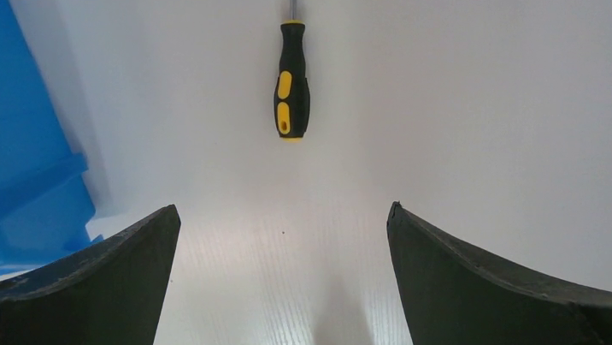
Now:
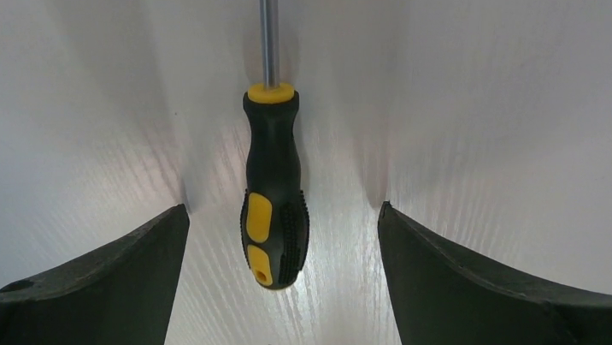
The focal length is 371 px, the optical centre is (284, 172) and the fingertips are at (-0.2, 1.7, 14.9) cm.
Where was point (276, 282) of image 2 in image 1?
[291, 129]
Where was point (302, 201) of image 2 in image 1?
[306, 82]
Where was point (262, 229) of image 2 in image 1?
[286, 90]
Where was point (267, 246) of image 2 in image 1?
[288, 100]
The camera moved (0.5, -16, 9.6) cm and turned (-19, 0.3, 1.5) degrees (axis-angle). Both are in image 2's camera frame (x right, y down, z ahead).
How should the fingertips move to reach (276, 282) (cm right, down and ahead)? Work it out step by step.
Match in image 1: (291, 129)
Lens distortion: small
Corrected for the turn = (291, 129) rotated by (19, -0.3, -1.5) degrees = (287, -6)
Disparity in y = -6 - 282 = -288 px
Pixels from centre = -6 - 172 = -178 px
Depth = (focal length * move down - pixels from centre * move ahead) / disparity = (371 * (-16) - (-178) * 9.6) / (-288) = (-5936 - (-1708.8)) / (-288) = -4227.2 / (-288) = 14.7 cm
Right of the camera = (x - centre x) * depth / focal length = (276 - 284) * 14.7 / 371 = -0.3 cm
Down from the camera = (y - centre y) * depth / focal length = (282 - 172) * 14.7 / 371 = 4.4 cm
Offset = (right, down, depth) - fingertips = (-0.3, 4.4, 14.7) - (-0.2, 1.7, 14.9) = (-0.1, 2.7, -0.2) cm
Would the fingertips close on that exact spot? maybe
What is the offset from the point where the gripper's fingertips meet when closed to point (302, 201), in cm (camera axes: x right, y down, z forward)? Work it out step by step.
Match in image 1: (306, 82)
Lens distortion: small
Corrected for the turn = (306, 82) rotated by (19, -0.3, -1.5) degrees = (303, -66)
Disparity in y = -66 - 201 = -267 px
Pixels from centre = -66 - 172 = -238 px
Depth = (focal length * move down - pixels from centre * move ahead) / disparity = (371 * (-16) - (-238) * 9.6) / (-267) = (-5936 - (-2284.8)) / (-267) = -3651.2 / (-267) = 13.7 cm
Right of the camera = (x - centre x) * depth / focal length = (302 - 284) * 13.7 / 371 = 0.7 cm
Down from the camera = (y - centre y) * depth / focal length = (201 - 172) * 13.7 / 371 = 1.1 cm
Offset = (right, down, depth) - fingertips = (0.7, 1.1, 13.7) - (-0.2, 1.7, 14.9) = (0.9, -0.6, -1.2) cm
Would the fingertips close on that exact spot? maybe
